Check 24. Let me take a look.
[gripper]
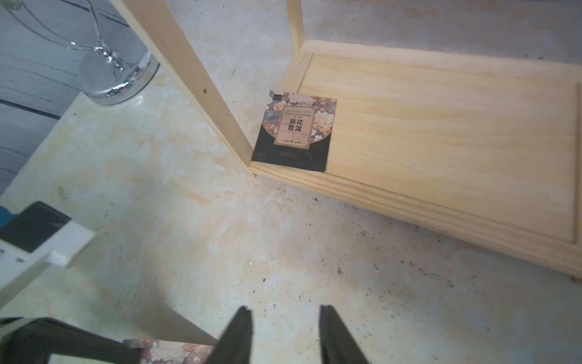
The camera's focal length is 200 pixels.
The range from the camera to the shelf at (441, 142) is 0.195 metres.
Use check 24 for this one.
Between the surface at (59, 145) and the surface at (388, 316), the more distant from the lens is the surface at (59, 145).
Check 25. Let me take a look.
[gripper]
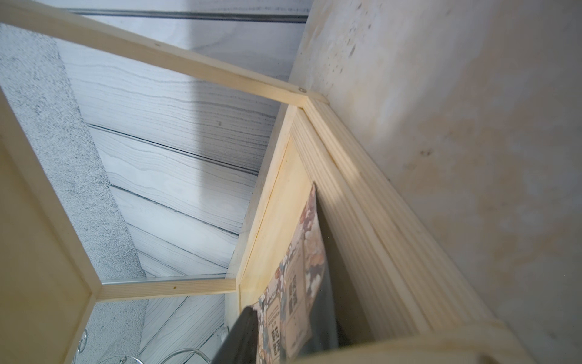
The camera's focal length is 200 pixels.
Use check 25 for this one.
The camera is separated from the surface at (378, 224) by 0.083 metres.
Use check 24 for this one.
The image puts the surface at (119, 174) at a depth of 0.288 metres.
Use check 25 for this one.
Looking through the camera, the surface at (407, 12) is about 0.093 metres away.
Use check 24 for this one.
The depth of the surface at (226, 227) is 0.232 metres.
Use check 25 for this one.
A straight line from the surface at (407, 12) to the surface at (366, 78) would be 0.030 metres long.
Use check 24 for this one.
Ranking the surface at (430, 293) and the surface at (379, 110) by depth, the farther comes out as the surface at (379, 110).
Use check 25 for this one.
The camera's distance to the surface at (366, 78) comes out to 0.116 metres.
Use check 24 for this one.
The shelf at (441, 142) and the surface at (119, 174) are 0.397 metres apart.
